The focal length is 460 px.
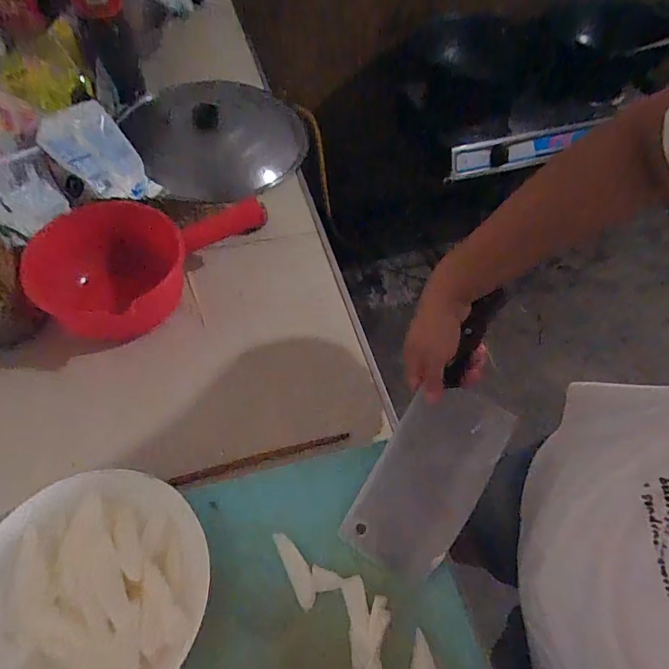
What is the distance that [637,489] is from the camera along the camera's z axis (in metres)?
0.327

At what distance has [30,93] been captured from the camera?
0.774 meters

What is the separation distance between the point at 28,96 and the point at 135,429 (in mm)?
629

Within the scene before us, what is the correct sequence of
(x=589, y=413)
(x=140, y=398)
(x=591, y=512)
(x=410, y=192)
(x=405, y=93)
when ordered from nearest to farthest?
(x=591, y=512), (x=589, y=413), (x=140, y=398), (x=405, y=93), (x=410, y=192)

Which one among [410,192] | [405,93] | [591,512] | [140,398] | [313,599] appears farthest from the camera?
[410,192]

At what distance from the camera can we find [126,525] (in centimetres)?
40.9

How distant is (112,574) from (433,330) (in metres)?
0.363

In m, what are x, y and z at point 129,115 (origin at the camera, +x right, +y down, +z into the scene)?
(-0.370, -0.395, 0.824)

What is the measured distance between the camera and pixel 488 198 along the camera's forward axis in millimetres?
1561

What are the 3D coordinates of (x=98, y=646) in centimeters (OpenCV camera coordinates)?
(-18.7, 24.7, 36.2)

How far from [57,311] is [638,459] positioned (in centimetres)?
58.8

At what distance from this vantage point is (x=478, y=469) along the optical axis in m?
0.443

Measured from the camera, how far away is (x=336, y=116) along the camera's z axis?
46.99 inches

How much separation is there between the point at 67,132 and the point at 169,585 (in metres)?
0.577

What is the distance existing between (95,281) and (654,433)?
601 mm

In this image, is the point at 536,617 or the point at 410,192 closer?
the point at 536,617

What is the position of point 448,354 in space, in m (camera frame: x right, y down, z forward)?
(0.115, 0.020, 0.460)

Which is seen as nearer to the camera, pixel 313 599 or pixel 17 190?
pixel 313 599

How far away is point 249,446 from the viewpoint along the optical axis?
1.881 feet

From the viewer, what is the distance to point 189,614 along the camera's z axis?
38.1 cm

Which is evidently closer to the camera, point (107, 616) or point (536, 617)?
point (107, 616)

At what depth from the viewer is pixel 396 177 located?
1.386 m

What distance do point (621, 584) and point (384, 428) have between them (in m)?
0.258
